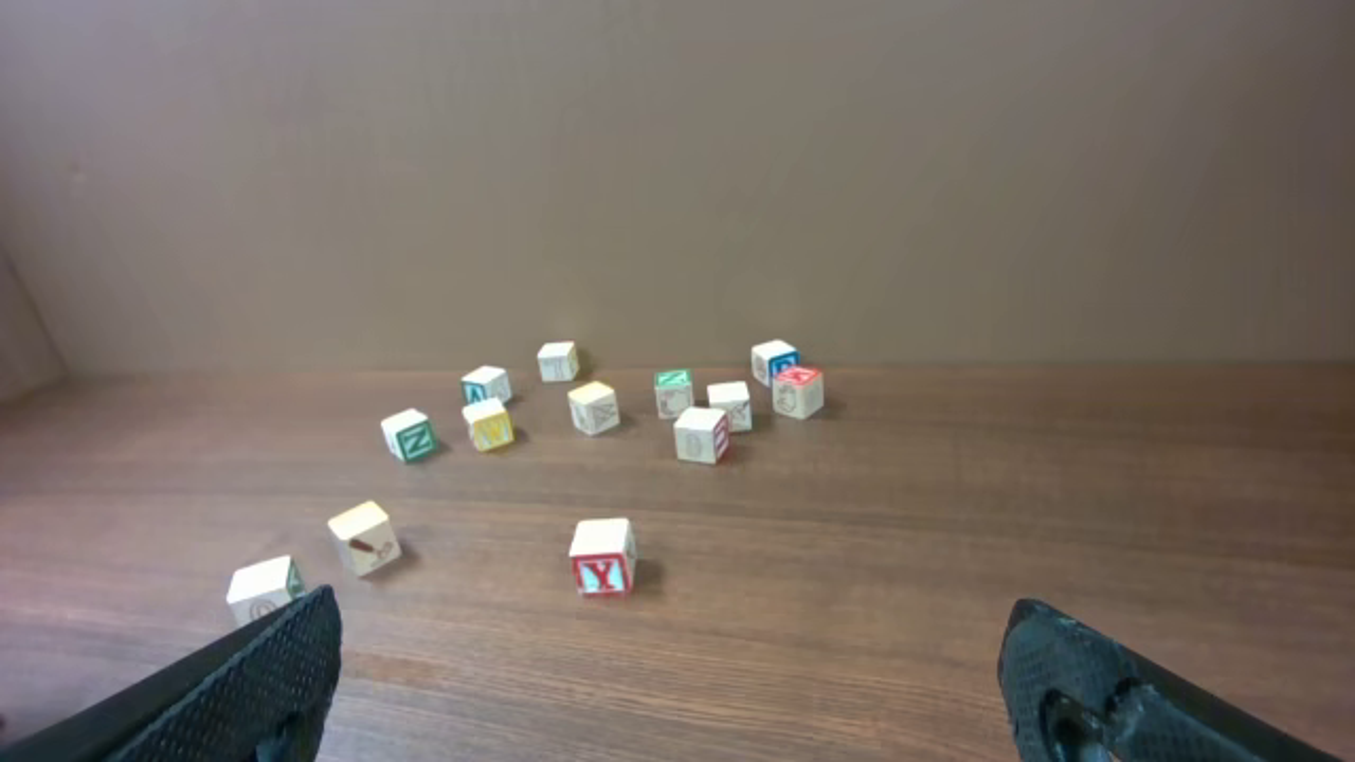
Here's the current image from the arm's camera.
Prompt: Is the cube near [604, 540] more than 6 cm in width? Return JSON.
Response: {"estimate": false}

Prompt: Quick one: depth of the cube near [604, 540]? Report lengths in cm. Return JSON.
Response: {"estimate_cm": 38.2}

